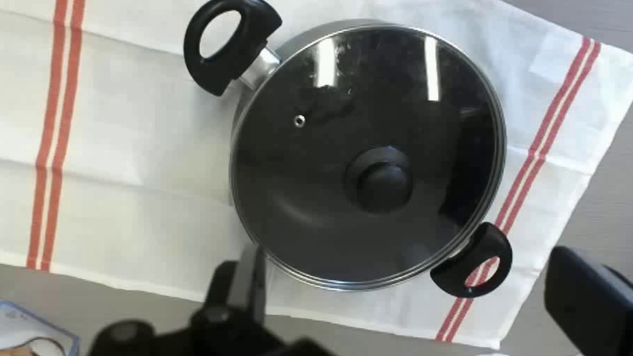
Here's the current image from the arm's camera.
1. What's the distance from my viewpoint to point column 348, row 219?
48.0 cm
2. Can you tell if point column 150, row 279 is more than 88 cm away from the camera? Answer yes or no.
no
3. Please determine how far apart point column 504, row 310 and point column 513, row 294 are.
2.5 cm
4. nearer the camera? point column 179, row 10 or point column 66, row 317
point column 179, row 10
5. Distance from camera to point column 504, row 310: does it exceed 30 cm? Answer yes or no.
yes
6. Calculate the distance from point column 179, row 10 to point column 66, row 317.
37.6 cm
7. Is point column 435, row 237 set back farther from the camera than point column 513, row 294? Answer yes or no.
no
